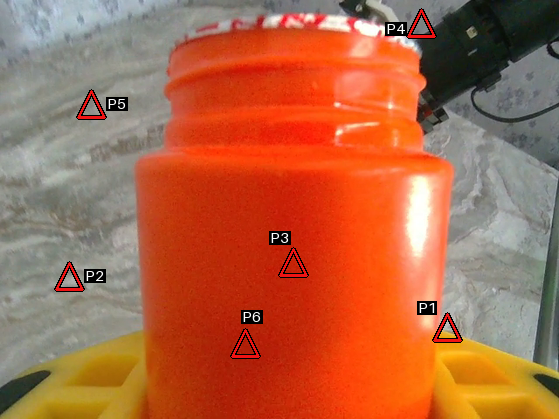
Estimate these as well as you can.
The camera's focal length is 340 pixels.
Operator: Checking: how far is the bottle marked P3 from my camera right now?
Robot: 45 mm or so.
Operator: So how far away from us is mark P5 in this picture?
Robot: About 430 mm from the camera.
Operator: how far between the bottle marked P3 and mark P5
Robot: They're about 477 mm apart.
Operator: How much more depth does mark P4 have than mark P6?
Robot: 566 mm behind.
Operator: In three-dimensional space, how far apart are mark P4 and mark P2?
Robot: My estimate is 669 mm.
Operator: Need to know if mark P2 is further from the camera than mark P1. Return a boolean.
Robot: false
